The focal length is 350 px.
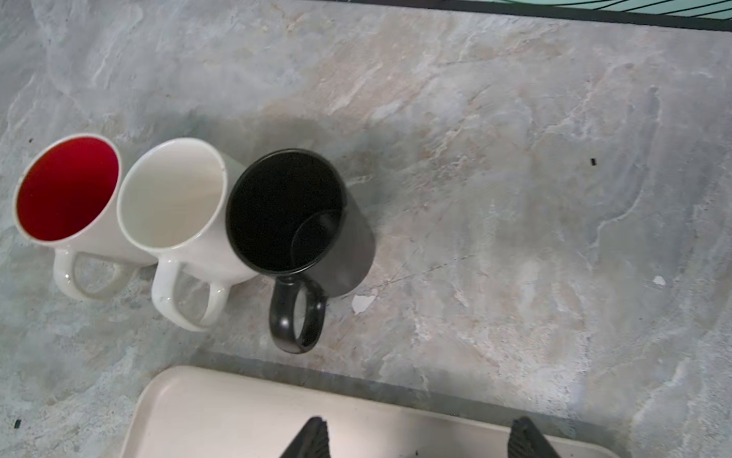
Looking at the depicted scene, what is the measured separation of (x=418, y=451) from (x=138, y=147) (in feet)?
1.28

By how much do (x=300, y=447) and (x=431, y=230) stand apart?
0.24m

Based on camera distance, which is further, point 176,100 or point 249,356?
point 176,100

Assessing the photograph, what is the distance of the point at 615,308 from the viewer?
0.25m

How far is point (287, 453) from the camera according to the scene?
0.08 meters

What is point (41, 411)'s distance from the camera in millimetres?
333

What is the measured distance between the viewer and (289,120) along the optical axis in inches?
14.80

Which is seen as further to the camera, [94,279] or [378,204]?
[94,279]

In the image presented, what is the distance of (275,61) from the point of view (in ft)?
1.33

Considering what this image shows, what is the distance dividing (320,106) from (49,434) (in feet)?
1.16

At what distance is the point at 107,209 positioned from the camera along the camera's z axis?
0.28 m

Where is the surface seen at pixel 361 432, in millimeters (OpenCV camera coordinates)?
(-1, 146, 267)

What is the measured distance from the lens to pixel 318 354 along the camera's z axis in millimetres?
296

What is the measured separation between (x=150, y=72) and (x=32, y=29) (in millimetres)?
182

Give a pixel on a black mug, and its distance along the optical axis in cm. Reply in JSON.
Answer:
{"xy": [290, 212], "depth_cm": 29.8}

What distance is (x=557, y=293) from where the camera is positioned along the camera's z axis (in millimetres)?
267

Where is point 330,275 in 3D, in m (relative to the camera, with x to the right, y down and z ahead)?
(-0.022, 0.030, 0.248)

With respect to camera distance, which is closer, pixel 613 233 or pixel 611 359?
pixel 611 359
